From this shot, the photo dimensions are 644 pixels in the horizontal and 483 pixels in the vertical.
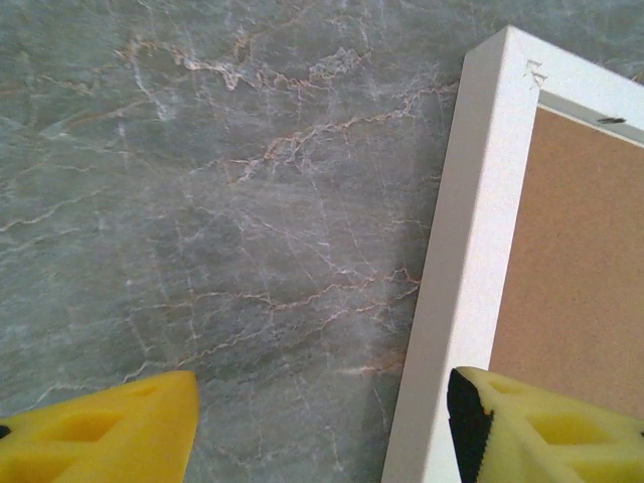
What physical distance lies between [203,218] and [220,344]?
0.143 ft

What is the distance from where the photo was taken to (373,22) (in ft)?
0.496

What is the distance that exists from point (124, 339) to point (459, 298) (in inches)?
4.45

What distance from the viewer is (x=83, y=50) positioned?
0.123m

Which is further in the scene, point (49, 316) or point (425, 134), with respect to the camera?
point (425, 134)

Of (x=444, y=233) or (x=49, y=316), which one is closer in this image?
(x=49, y=316)

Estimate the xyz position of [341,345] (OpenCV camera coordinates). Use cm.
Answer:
(0.9, 3.9, 14.9)

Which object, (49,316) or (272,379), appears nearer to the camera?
(49,316)

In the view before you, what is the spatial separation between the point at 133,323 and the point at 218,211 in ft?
0.150

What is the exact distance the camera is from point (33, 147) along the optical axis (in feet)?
0.391

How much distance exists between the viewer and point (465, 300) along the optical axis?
13.7cm

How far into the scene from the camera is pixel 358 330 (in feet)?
0.496

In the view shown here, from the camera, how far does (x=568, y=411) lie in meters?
0.069

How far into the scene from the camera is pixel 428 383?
14.2 centimetres

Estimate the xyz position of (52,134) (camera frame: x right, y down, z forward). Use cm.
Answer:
(-8.1, -3.3, 12.1)

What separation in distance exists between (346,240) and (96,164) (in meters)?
0.088

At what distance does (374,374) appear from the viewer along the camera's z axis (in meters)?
0.154
